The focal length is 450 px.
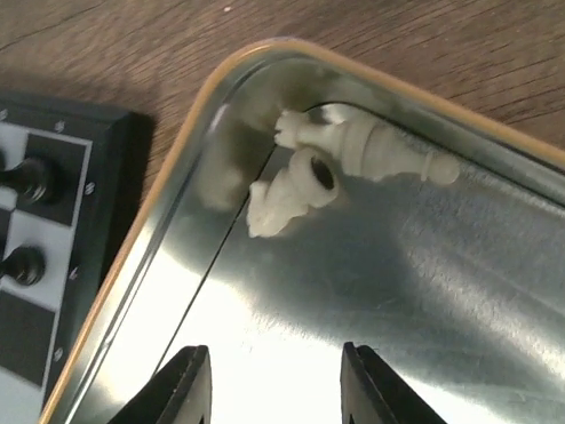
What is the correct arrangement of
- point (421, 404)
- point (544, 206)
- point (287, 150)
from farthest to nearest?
1. point (287, 150)
2. point (544, 206)
3. point (421, 404)

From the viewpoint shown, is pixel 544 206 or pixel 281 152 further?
pixel 281 152

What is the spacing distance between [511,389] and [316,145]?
0.286ft

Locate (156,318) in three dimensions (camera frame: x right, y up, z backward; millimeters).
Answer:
(-44, -37, -152)

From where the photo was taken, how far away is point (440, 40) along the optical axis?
0.440ft

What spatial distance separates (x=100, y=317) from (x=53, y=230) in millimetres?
67

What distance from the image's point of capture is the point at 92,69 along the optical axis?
0.181 meters

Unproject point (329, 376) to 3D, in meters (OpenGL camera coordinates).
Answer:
(0.015, -0.052, -0.142)

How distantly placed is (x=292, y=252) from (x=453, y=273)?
0.049 meters

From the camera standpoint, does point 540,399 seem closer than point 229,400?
Yes

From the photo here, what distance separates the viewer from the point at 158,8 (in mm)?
170

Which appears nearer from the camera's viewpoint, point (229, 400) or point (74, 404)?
point (74, 404)

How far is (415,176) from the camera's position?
133 millimetres

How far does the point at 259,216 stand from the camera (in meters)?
0.142

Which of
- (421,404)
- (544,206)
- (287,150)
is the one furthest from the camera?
(287,150)

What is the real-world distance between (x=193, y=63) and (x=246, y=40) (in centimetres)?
2.2

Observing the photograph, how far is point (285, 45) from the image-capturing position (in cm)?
9.4

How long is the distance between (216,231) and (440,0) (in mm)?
100

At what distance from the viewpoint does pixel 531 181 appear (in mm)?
121

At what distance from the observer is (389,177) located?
0.445 feet

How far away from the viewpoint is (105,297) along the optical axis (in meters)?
0.114

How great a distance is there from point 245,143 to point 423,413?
9.0 centimetres

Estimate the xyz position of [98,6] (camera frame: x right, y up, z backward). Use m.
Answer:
(-0.076, 0.085, -0.181)
